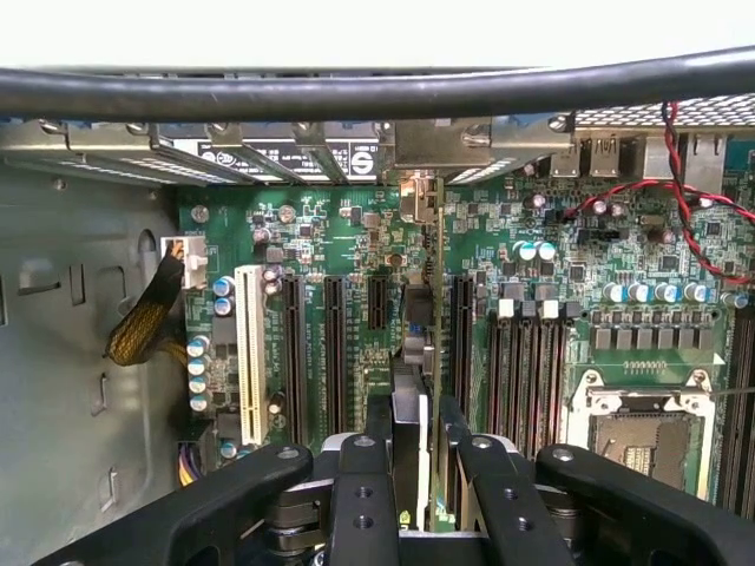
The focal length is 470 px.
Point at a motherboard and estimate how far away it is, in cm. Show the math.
Pixel: (588, 335)
Edge pixels: (185, 304), (736, 341)
Apparent size = sqrt((736 - 185)**2 + (341 - 304)**2) = 552 px
Real size ~ 27.7 cm
Depth = focal length * real size / apparent size = 470 * 27.7 / 552 = 23.6 cm
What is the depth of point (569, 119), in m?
0.112
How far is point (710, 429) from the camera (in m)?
0.237
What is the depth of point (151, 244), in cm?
21.2
